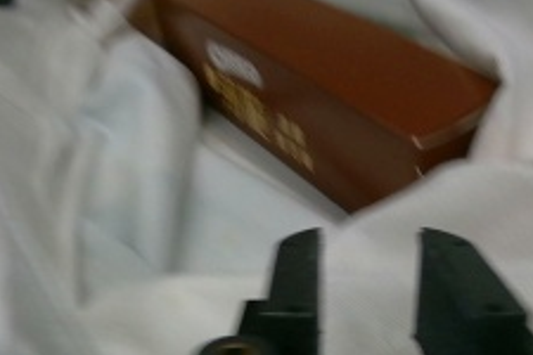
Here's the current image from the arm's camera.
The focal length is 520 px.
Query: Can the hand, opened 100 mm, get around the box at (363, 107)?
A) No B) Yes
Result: B)
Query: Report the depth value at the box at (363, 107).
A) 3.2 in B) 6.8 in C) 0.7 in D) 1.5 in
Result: B)
